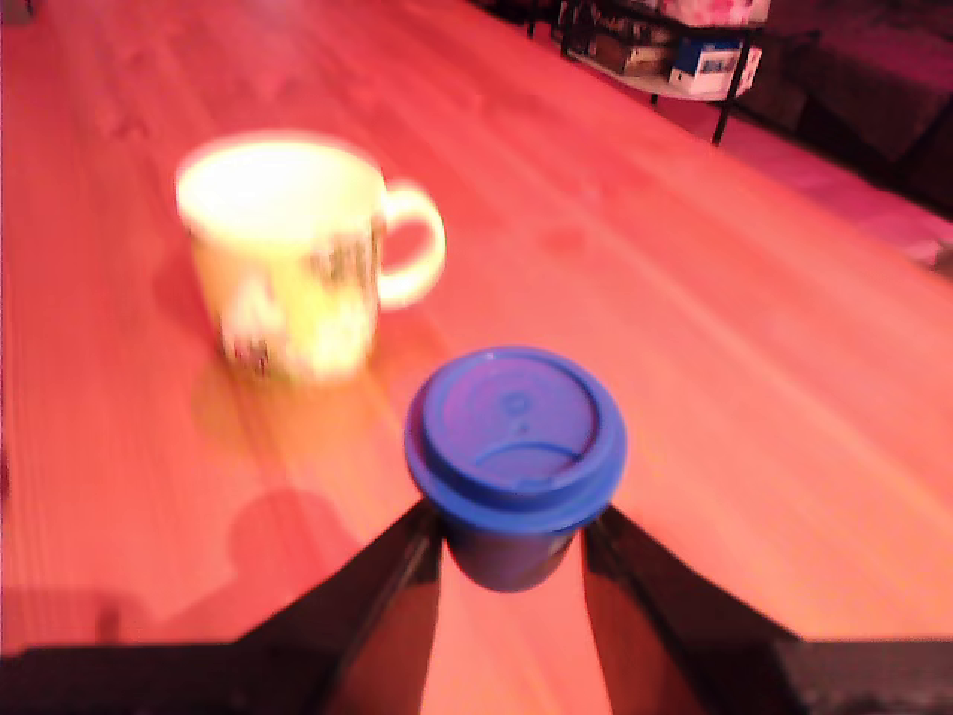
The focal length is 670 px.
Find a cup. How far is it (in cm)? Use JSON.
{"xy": [289, 212], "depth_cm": 31.8}
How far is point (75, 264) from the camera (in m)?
0.354
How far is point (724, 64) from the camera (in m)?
2.346
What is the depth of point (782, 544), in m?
0.262
